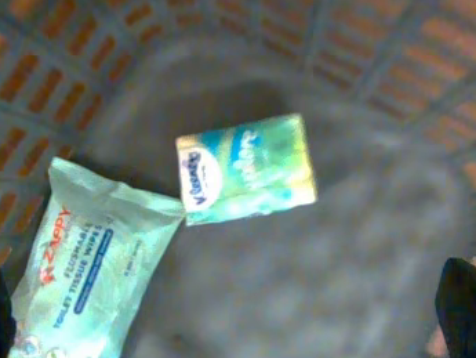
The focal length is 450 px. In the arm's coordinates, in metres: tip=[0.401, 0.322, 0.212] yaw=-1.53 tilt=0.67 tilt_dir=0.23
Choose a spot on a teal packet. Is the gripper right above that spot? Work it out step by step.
Teal packet: pixel (109, 223)
Going straight down, the gripper lands at: (267, 243)
Offset right in the picture ≈ -0.090 m
Offset up in the picture ≈ 0.012 m
Picture right, in the arm's axes = (cos(yaw), sin(yaw)) = (cos(-1.53), sin(-1.53)) = (0.041, -0.999)
Picture up, in the arm's axes = (-sin(yaw), cos(yaw)) = (0.999, 0.041)
Move = offset right × picture right + offset up × picture up = -0.090 × (0.041, -0.999) + 0.012 × (0.999, 0.041) = (0.008, 0.090) m
New position = tip + move = (0.401, 0.322) + (0.008, 0.090) = (0.409, 0.412) m
Length of the move = √(0.008² + 0.090²) = 0.090 m
Lined up (within 0.02 m)? 0.090 ≥ 0.02, so no
